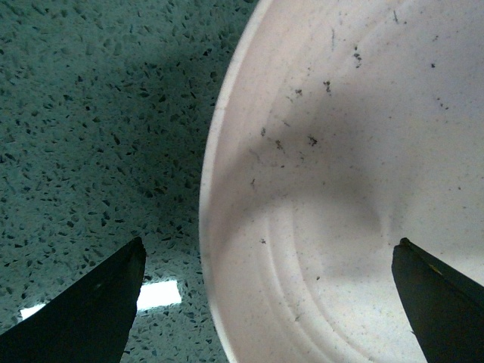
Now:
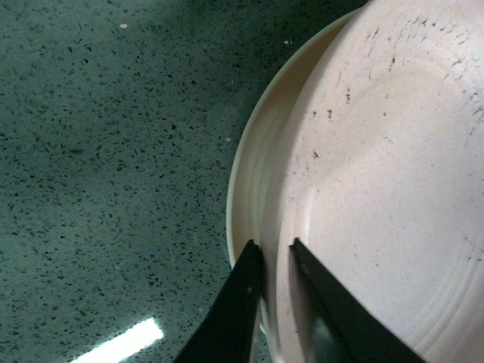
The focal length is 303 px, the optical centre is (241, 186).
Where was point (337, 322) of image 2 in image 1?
on the gripper
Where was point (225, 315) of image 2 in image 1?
on the gripper
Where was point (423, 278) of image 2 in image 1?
out of view
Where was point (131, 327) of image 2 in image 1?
out of view
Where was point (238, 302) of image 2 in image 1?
on the gripper
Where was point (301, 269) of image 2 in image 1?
on the gripper
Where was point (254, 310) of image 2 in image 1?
on the gripper
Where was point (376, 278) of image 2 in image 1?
out of view
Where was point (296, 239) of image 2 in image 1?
on the gripper
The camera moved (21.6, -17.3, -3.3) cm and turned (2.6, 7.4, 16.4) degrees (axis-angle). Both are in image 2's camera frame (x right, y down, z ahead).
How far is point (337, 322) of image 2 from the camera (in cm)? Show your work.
Same point in image 1: it moves with the camera, so can't triangulate
Estimated depth ≈ 6.9 cm
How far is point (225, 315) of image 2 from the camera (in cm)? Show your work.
Same point in image 1: it moves with the camera, so can't triangulate
Estimated depth ≈ 6.9 cm
